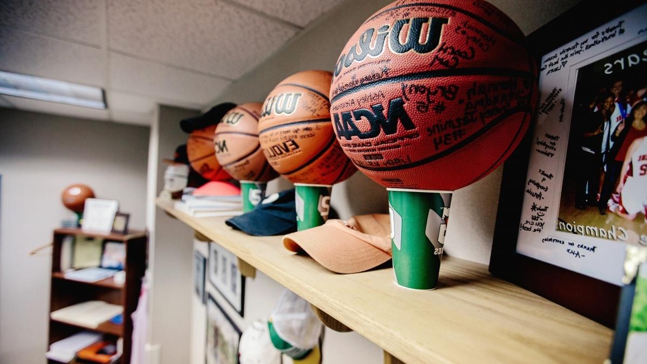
The basketball at 302,131 lies at roughly 66 cm from the camera.
Depth comparison of the green and white cap at 295,328 and the green paper cup at 418,235: the farther is the green and white cap.
Looking through the camera, the baseball cap at 346,244 is about 57 cm away.
A straight line from the basketball at 302,131 to the green paper cup at 418,235 would be 31 cm long.
In this image, the depth of the spot at pixel 483,45 is roughly 41 cm.
A straight line from the green and white cap at 295,328 to the baseball cap at 346,244 would be 47 cm long.
